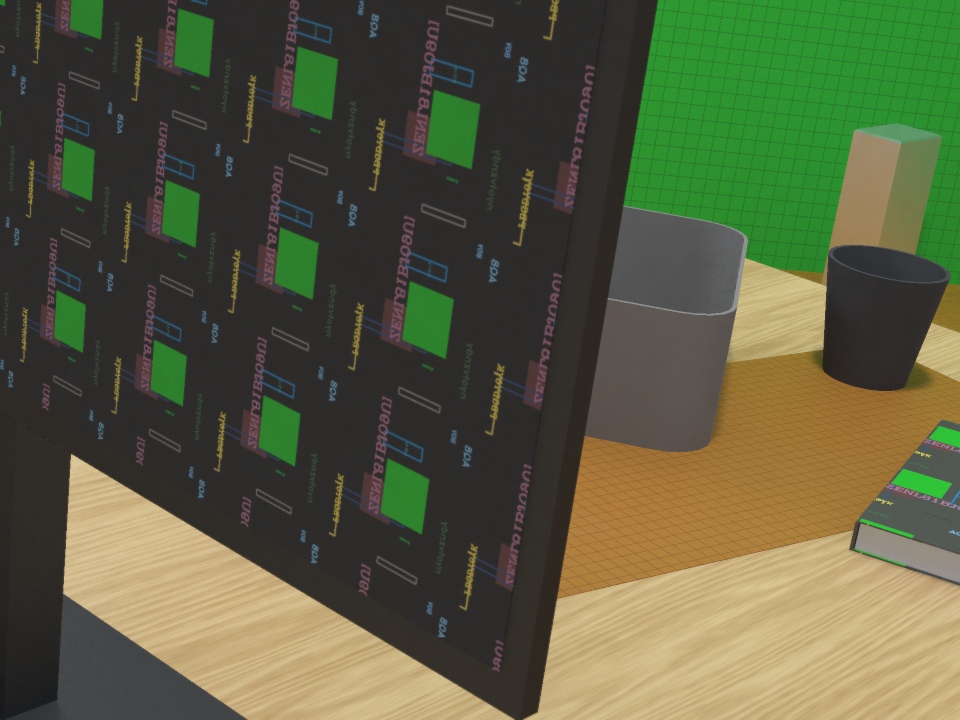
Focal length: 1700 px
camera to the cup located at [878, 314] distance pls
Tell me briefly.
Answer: Close to 1.175 m.
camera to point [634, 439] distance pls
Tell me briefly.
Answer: Close to 1.043 m.
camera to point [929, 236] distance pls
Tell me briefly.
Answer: Close to 3.741 m.
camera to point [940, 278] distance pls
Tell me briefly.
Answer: Close to 1.207 m.
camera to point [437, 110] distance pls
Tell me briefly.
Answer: Close to 0.444 m.
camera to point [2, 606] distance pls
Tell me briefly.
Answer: Close to 0.652 m.
